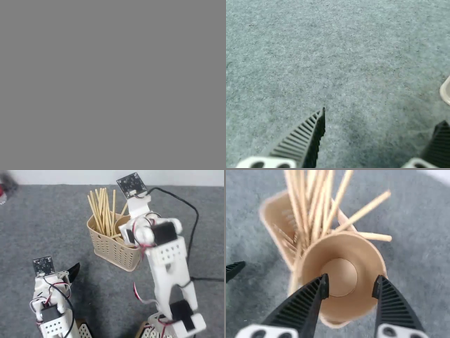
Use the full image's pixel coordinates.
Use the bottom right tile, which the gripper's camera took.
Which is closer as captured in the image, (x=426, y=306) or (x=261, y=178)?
(x=426, y=306)

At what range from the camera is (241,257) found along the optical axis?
31.5 cm

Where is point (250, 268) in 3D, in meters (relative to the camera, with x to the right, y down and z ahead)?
(-0.178, 0.029, 0.310)

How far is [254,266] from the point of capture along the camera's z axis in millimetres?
312

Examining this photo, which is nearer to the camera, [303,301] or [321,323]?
[303,301]

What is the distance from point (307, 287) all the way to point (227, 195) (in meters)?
0.36

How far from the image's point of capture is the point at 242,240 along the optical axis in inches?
12.69

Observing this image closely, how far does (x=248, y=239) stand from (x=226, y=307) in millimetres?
134

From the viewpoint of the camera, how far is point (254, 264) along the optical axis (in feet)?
1.02

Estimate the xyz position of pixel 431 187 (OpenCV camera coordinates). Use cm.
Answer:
(20.9, -15.5, 36.7)

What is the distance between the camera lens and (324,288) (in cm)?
12.2

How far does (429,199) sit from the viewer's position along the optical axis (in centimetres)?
36.0

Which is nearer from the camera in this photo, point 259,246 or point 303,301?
point 303,301

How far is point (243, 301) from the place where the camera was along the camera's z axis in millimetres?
298

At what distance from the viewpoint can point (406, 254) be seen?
328 mm

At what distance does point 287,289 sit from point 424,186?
0.38 metres

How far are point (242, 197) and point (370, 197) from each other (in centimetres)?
28.1
